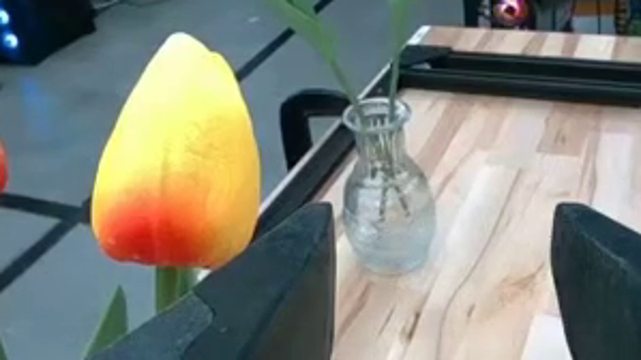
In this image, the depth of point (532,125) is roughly 28.1in.
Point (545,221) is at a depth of 22.9in.
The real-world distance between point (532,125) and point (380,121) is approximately 10.9in.
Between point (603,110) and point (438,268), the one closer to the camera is point (438,268).
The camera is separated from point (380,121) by 19.9in.
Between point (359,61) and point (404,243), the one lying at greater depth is point (359,61).
